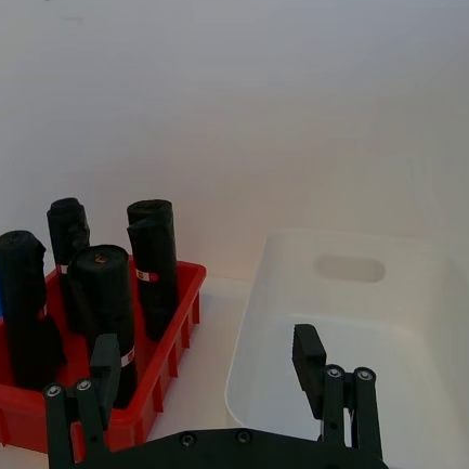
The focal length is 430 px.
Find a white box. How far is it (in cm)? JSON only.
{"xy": [391, 307], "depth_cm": 49.1}
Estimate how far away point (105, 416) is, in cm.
13.8
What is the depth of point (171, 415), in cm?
40.1
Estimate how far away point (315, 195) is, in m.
0.540
